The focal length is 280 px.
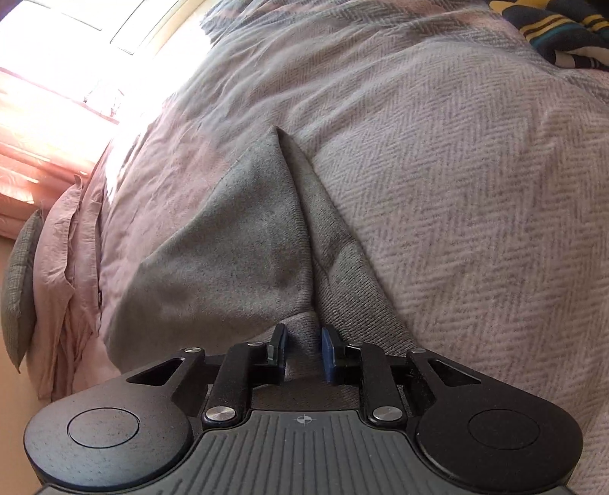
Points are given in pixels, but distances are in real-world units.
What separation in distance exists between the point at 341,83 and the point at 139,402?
274 millimetres

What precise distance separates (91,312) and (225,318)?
52.1 cm

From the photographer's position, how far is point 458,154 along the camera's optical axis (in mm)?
136

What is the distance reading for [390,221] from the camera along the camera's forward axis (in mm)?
158

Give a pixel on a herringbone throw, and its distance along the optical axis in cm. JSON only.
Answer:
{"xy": [456, 190], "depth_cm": 13.4}

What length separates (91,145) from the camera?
117.5 centimetres

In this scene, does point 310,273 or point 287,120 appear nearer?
point 310,273

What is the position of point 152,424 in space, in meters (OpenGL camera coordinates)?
(-0.032, -0.035, -0.050)

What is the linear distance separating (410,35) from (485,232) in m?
0.21

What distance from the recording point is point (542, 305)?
0.10 m

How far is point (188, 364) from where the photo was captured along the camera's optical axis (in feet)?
0.26

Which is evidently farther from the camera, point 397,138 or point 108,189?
point 108,189

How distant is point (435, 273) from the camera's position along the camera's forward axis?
0.13 metres

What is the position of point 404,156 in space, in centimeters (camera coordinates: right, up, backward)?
(6.5, 6.8, -16.0)

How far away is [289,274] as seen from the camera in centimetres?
16.6

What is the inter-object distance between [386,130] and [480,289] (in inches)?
4.82

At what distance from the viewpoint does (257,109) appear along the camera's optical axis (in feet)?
0.96

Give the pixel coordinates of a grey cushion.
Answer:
(21,281)

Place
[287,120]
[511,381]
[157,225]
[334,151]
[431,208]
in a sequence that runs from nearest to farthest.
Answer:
[511,381], [431,208], [334,151], [287,120], [157,225]
